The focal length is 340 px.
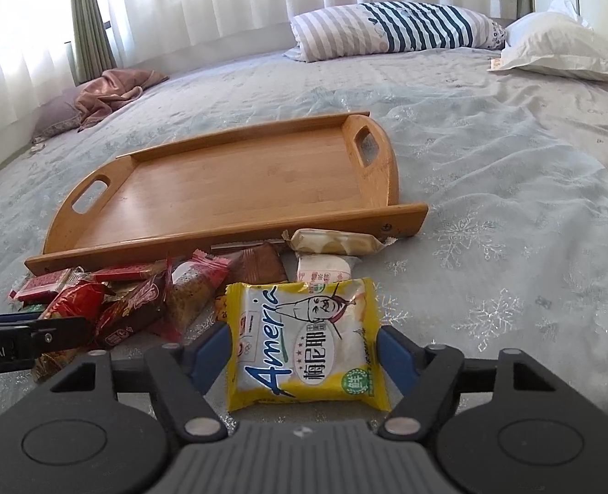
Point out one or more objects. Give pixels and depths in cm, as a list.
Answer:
- yellow packet (308, 344): 14.0 cm

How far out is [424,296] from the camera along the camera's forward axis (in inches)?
7.75

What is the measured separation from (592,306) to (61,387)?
261 millimetres

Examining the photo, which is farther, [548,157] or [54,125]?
[54,125]

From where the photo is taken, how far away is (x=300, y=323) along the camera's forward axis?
0.478 ft

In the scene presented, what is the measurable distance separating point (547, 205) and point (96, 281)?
38.1cm

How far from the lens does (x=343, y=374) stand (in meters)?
0.13

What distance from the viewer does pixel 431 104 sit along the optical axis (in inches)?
17.76

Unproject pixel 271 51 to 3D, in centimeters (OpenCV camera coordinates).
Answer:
(-16.2, -98.6, 152.1)

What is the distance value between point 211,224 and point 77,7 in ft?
5.84

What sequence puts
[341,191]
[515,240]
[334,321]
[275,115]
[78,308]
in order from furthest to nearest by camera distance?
[275,115], [341,191], [515,240], [78,308], [334,321]

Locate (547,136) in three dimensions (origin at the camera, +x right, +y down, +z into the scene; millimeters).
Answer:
(335, -152, 366)

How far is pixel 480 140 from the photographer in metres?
0.35

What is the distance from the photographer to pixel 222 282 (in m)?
0.22

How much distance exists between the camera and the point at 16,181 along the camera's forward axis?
2.205 ft

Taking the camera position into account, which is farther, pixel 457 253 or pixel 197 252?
pixel 197 252

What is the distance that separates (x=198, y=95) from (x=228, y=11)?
893mm

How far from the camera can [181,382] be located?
0.07 meters
